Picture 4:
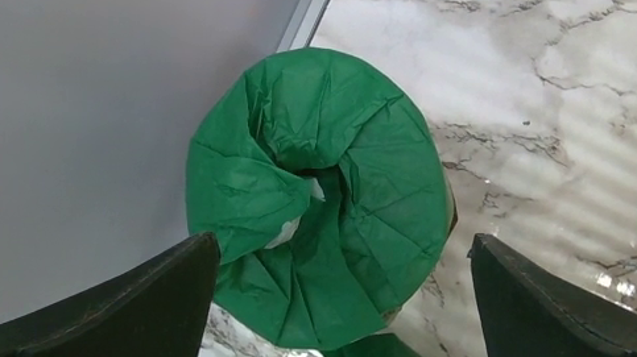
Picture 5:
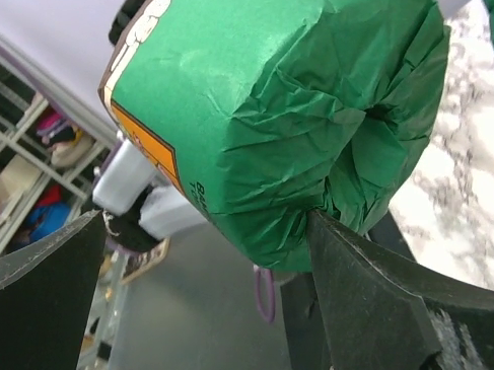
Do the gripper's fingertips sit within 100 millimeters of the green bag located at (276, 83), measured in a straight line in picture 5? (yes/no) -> Yes
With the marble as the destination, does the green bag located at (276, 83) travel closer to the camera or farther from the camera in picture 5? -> farther
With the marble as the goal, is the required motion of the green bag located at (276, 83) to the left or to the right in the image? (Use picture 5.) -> right
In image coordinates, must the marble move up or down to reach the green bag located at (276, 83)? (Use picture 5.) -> up
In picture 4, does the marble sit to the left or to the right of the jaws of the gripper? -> right
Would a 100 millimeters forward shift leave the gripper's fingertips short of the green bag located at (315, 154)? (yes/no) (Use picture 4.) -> No
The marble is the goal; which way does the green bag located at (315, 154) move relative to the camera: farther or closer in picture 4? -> farther
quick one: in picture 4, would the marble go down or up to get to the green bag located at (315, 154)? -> down
